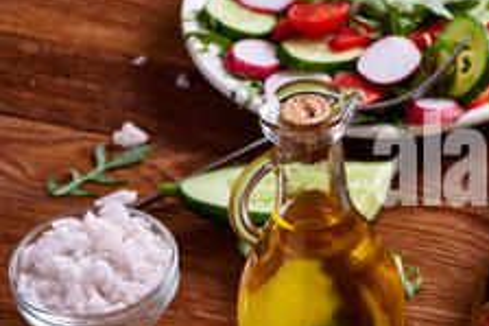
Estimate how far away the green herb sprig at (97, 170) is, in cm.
114.9
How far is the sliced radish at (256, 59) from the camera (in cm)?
118.5
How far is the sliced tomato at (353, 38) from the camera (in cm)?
119.5
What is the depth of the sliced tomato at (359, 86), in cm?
117.2
